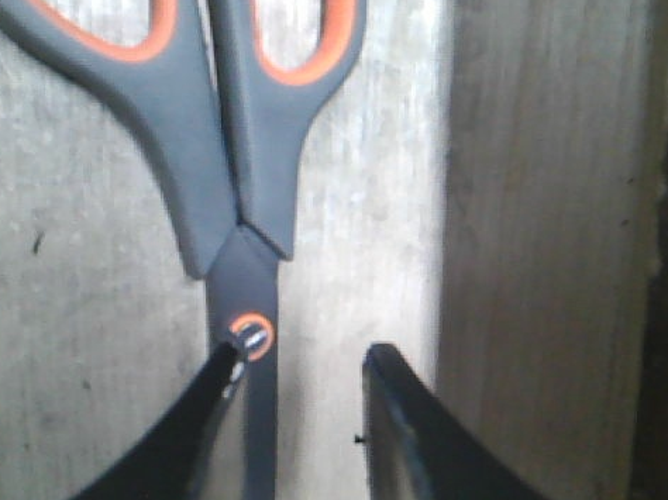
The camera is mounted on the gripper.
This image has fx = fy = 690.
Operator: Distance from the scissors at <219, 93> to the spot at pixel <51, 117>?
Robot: Just about 0.034 m.
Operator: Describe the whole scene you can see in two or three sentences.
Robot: A pair of scissors with grey and orange handles lies on a pale, worn-looking surface with a few dark marks. To the right, past the edge of that surface, is a darker brownish area. Two dark, blurry gripper fingers reach in from the bottom of the view.
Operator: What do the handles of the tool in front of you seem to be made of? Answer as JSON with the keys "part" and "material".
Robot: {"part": "handles", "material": "plastic"}
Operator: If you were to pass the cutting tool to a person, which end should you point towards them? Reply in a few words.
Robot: The handle end.
